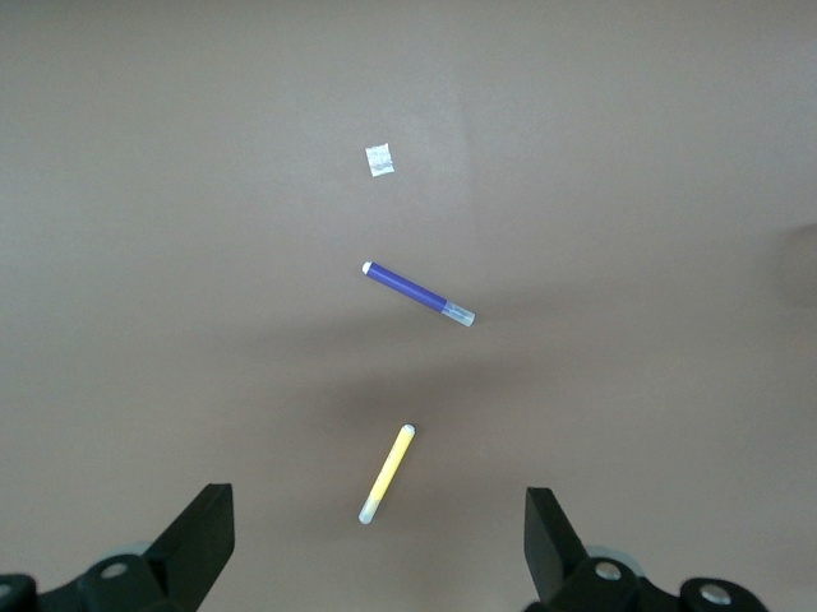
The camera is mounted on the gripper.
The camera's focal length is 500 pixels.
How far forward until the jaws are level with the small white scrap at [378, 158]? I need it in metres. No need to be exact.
0.37 m.
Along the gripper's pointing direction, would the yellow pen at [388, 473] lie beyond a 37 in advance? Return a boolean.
False
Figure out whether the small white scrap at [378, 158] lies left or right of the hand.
Left.
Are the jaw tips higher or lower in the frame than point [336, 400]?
Lower.
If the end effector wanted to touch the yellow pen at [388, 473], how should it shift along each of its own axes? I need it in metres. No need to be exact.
0.02 m to the left, 0.16 m down, 0.40 m forward.
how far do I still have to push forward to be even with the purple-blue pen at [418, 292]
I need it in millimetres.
378 mm.
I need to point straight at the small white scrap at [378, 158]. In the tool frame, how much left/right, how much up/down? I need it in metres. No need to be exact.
0.03 m to the left, 0.19 m up.
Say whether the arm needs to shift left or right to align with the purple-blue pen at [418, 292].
Right.
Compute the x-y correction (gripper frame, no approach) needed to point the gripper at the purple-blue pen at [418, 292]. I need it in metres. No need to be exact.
0.02 m to the right, 0.05 m up.
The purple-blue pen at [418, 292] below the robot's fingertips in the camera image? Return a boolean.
False.
